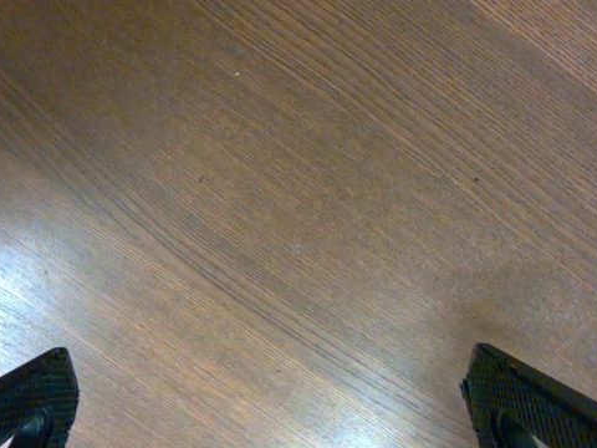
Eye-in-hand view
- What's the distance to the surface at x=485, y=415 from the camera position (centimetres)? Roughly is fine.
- From the viewpoint of this photo, the surface at x=485, y=415 is 9 cm away.
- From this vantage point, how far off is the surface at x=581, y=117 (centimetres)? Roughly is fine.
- The surface at x=581, y=117 lies at roughly 29 cm from the camera.
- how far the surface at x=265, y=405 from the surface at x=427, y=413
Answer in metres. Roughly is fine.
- A straight line from the surface at x=265, y=405 to the surface at x=427, y=413 would be 0.13 m long.
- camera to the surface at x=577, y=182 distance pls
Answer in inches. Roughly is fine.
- The camera is separated from the surface at x=577, y=182 by 12 in.
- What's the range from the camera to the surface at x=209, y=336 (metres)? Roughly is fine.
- The camera is separated from the surface at x=209, y=336 by 0.32 m.
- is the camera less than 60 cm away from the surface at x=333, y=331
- yes
